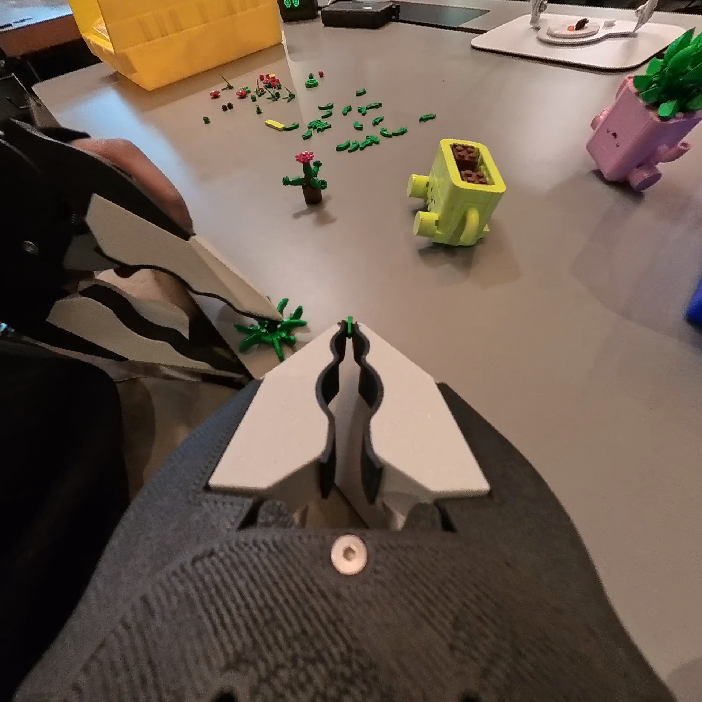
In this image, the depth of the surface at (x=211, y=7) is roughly 45.4 cm.
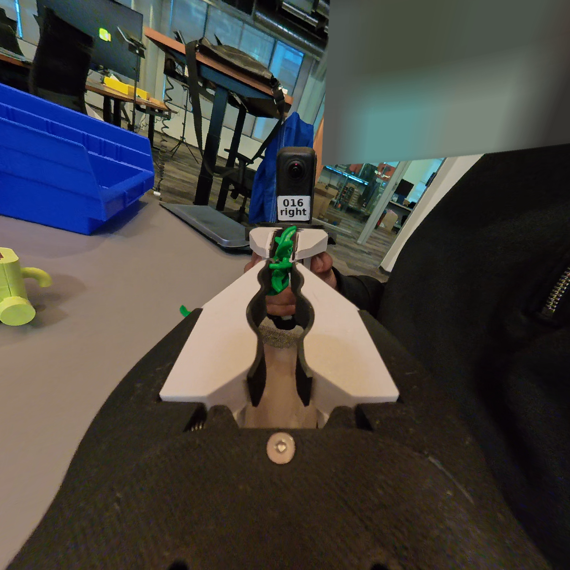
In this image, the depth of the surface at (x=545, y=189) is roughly 17.0 cm.
